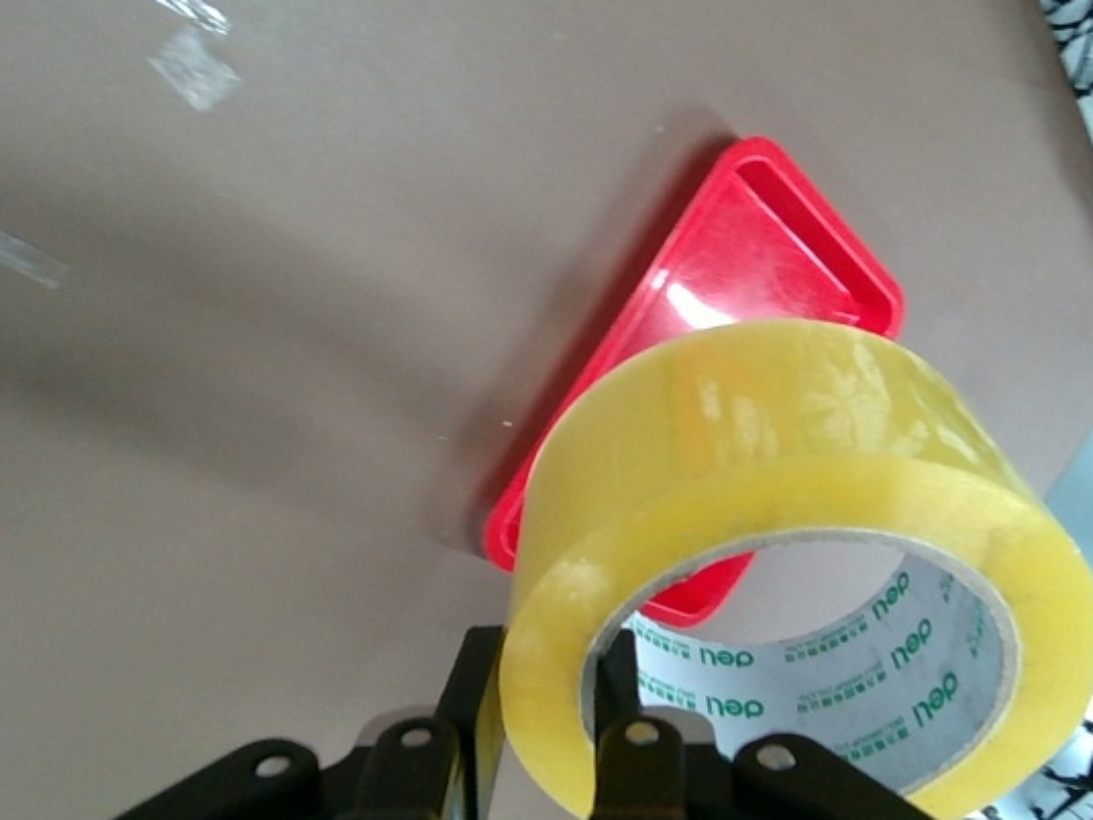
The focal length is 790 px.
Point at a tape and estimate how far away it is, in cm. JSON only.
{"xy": [759, 435], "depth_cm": 12.4}
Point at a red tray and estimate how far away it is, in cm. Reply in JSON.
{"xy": [759, 247], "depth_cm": 59.5}
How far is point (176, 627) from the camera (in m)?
0.455
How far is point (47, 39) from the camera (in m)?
0.326
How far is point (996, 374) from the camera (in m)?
0.882
